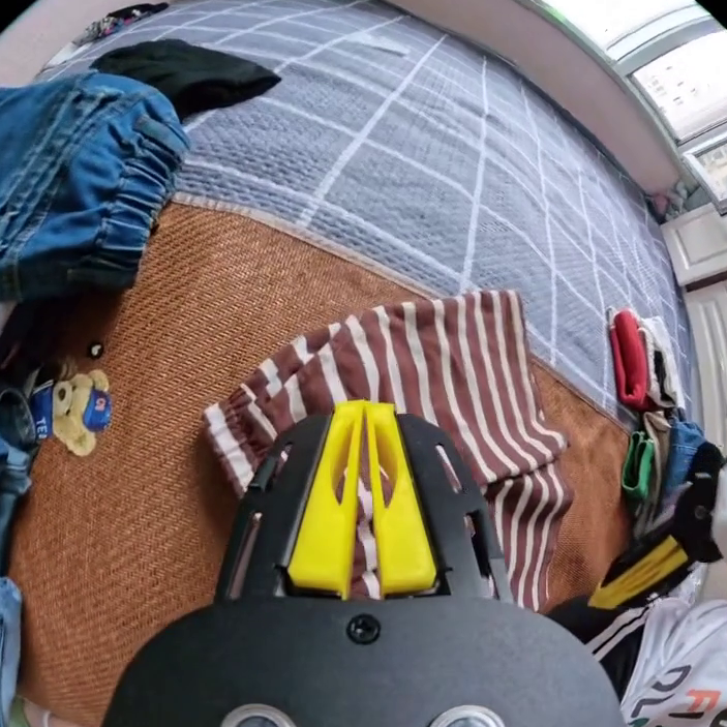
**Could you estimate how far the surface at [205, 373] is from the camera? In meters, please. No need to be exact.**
approx. 0.27 m

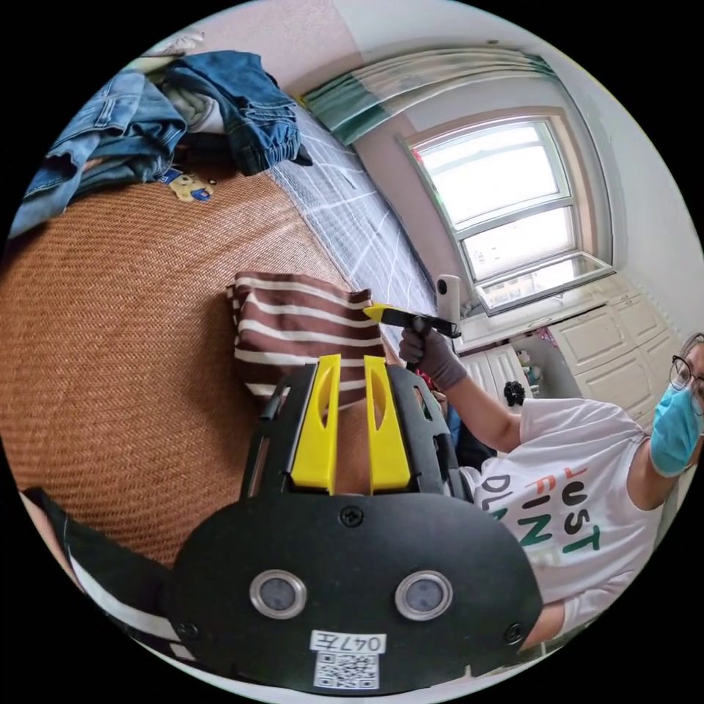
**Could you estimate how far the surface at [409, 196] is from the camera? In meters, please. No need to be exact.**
approx. 1.83 m

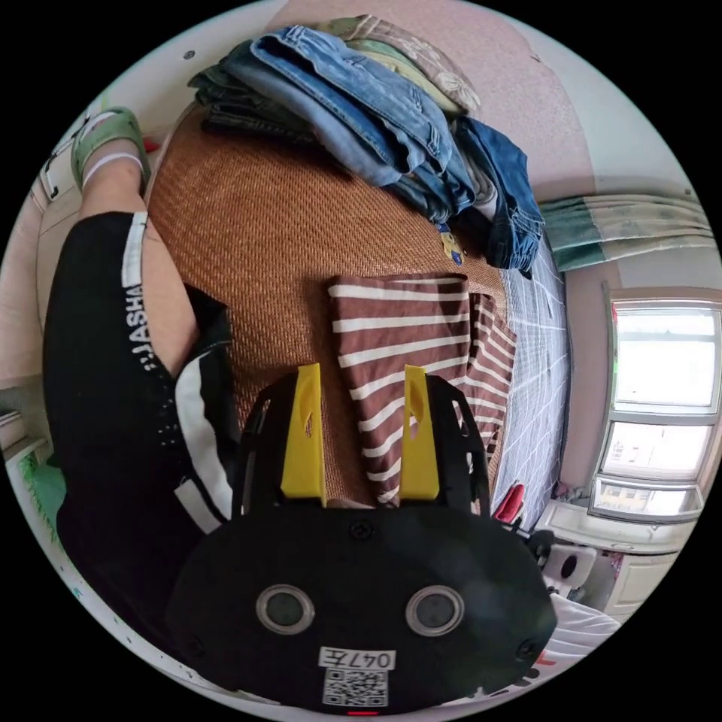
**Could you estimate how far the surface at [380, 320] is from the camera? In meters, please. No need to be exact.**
approx. 0.29 m

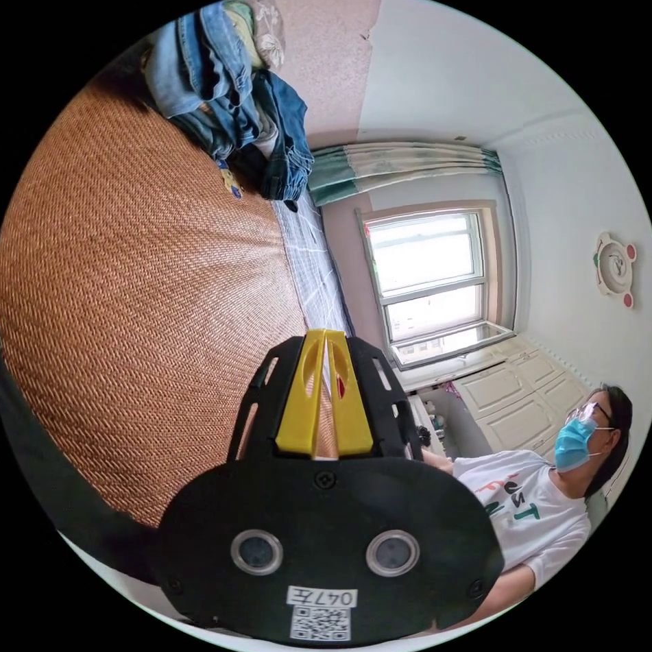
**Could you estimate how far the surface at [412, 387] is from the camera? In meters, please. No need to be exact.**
approx. 2.32 m

